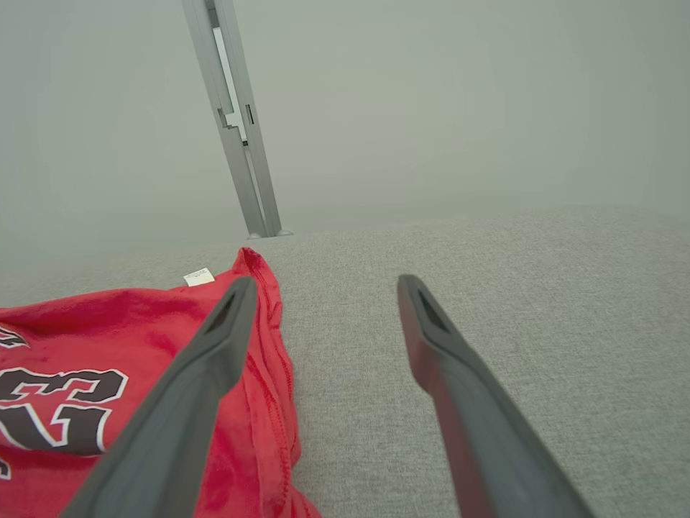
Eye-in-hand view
measured depth of the point at 134,125 - 649 millimetres.
depth reading for the point at 535,229 - 394 millimetres.
the point at 662,289 range from camera - 291 millimetres.
sensor-to-point at 325,396 distance - 226 millimetres.
measured distance the point at 139,321 to the point at 662,289 - 417 millimetres.
camera-to-point at 370,309 distance - 293 millimetres.
